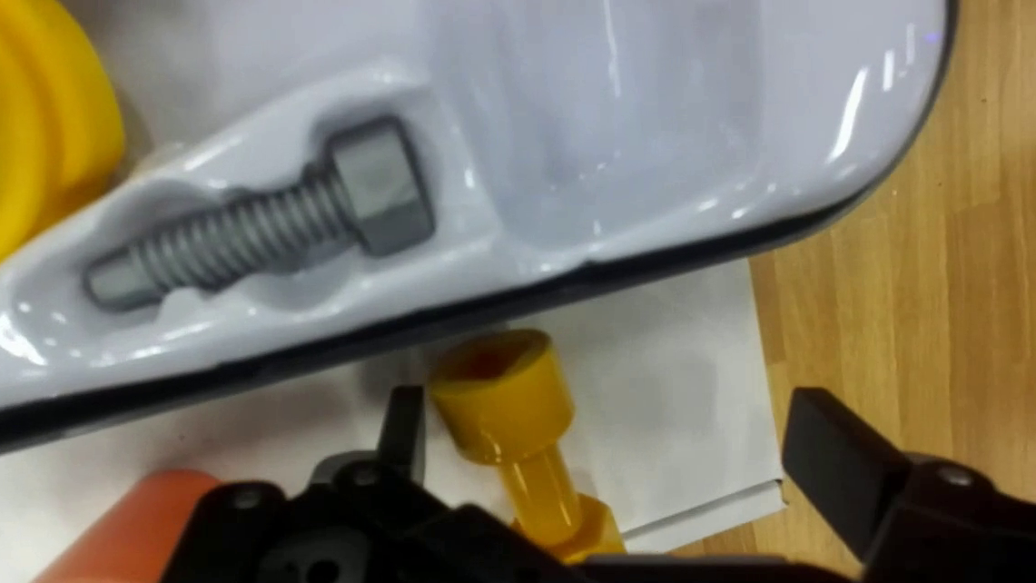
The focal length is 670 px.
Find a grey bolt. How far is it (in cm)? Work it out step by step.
Position in the image: (266, 228)
Edges: (84, 286), (418, 174)
Span in the image = √((418 - 84)² + (286 - 174)²) = 352 px
Physical span ≈ 5.4 cm
Distance from the camera = focal length · physical span / span in the image = 670 · 5.4 / 352 = 10.3 cm
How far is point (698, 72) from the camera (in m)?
0.107
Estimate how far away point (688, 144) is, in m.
0.110
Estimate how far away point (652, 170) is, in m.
0.115
